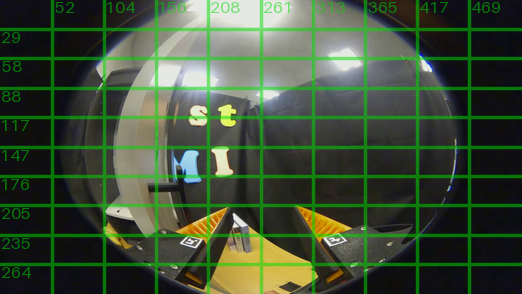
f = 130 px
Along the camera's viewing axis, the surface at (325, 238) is 0.065 meters out.
